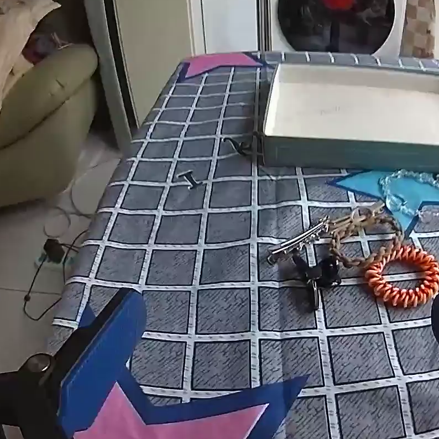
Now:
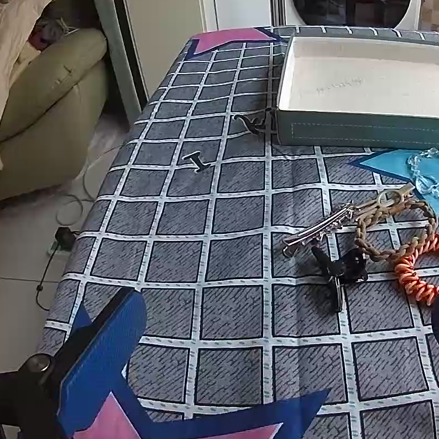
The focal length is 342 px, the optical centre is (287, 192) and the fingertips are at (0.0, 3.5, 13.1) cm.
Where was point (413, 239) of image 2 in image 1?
[381, 249]
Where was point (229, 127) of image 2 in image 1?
[219, 148]
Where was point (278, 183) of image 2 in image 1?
[263, 200]
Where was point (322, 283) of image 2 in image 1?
[301, 286]
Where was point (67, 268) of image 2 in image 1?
[72, 273]
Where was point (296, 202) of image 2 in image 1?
[279, 217]
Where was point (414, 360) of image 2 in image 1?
[382, 351]
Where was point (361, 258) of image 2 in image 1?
[335, 264]
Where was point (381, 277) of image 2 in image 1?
[353, 282]
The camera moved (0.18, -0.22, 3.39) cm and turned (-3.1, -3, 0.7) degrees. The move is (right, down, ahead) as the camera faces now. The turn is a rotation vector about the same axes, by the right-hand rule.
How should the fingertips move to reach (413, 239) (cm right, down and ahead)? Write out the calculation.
Match in image 1: (381, 249)
Lens distortion: too large to triangulate
Estimated depth ≈ 19.6 cm
Right of the camera ≈ 7.7 cm
Down from the camera ≈ 2.8 cm
From the fingertips = (right, down, depth) − fingertips = (7.7, 2.8, 19.6) − (0.0, 3.5, 13.1) = (7.7, -0.7, 6.5) cm
Between the fingers? no
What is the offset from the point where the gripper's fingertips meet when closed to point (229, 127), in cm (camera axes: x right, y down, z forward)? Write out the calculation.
Match in image 1: (219, 148)
Lens distortion: small
Corrected for the turn = (219, 148) rotated by (3.1, 3, -0.7) degrees = (236, 130)
Parallax in x = 236 − 229 = 7 px, too small to triangulate
Estimated depth ≈ 32.4 cm
Right of the camera ≈ -5.6 cm
Down from the camera ≈ -6.3 cm
From the fingertips = (right, down, depth) − fingertips = (-5.6, -6.3, 32.4) − (0.0, 3.5, 13.1) = (-5.6, -9.8, 19.3) cm
Between the fingers? no
